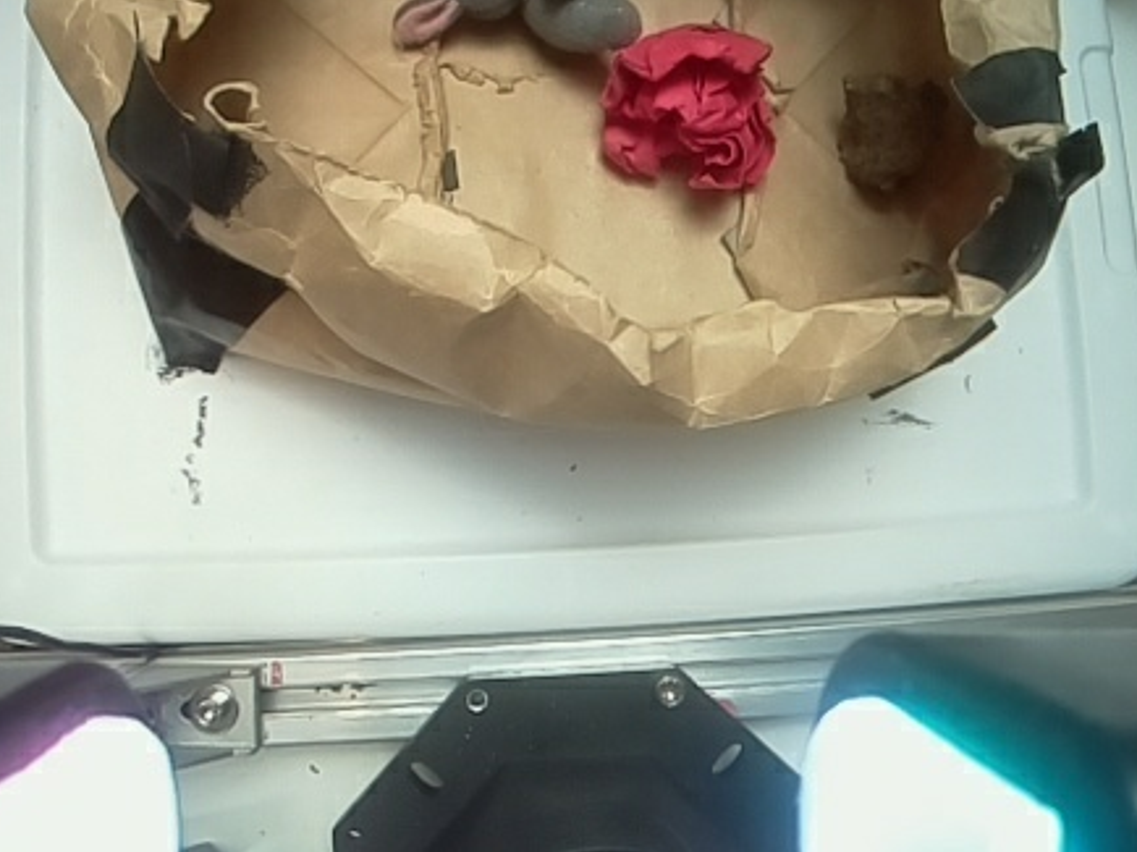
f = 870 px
How wide do my fingers need to spread to hold the rock at pixel 881,135? Use centimetres. Answer in a sentence.
The rock at pixel 881,135 is roughly 2.8 cm across.

Tell me the distance between the white lid at pixel 533,499 and the red paper ball at pixel 692,108. Use centimetres. Answer in a sentence.
The estimated distance from the red paper ball at pixel 692,108 to the white lid at pixel 533,499 is 13.4 cm.

Let me know whether the red paper ball at pixel 692,108 exceeds 3 cm in width. Reply YES or NO.
YES

Estimate depth: the red paper ball at pixel 692,108. Use centimetres. Answer in a sentence.
Looking through the camera, the red paper ball at pixel 692,108 is about 26.2 cm away.

